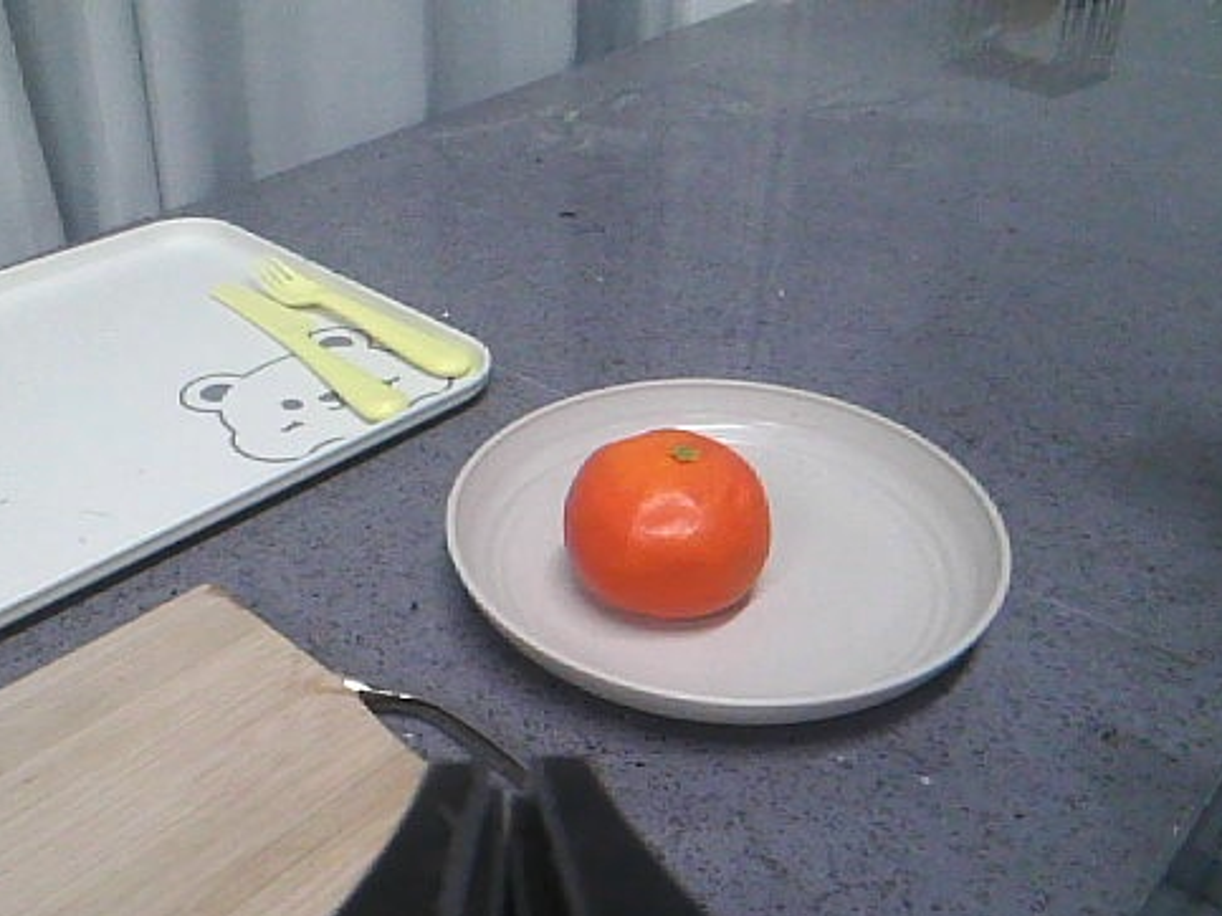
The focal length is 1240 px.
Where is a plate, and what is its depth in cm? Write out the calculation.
Pixel: (884, 583)
Edge pixels: (451, 551), (1008, 551)
Size in the image = 1008 - 451 = 557 px
True size ~ 19.3 cm
Depth = focal length * true size / size in the image = 1240 * 19.3 / 557 = 43.0 cm
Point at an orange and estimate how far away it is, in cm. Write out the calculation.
Pixel: (669, 519)
Edge pixels: (565, 523), (770, 523)
Size in the image = 770 - 565 = 205 px
True size ~ 7.0 cm
Depth = focal length * true size / size in the image = 1240 * 7.0 / 205 = 42.3 cm
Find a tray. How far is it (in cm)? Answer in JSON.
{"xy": [34, 423], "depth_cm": 55.6}
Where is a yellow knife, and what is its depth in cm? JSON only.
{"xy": [370, 398], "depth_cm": 55.8}
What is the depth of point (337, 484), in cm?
52.0
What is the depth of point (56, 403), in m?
0.570
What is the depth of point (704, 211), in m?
0.754
